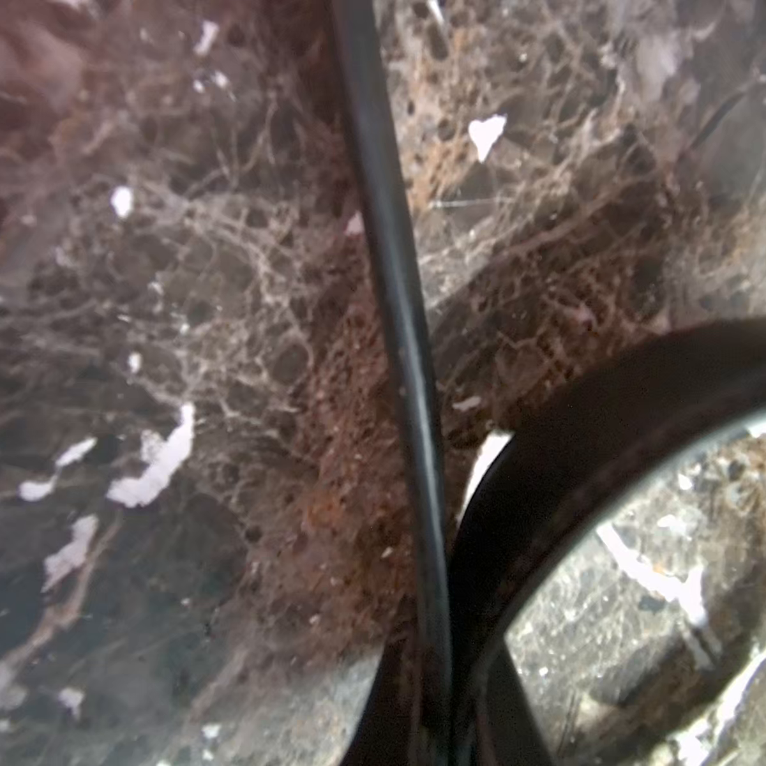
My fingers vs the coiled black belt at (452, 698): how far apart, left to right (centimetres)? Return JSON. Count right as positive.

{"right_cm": 0.1}

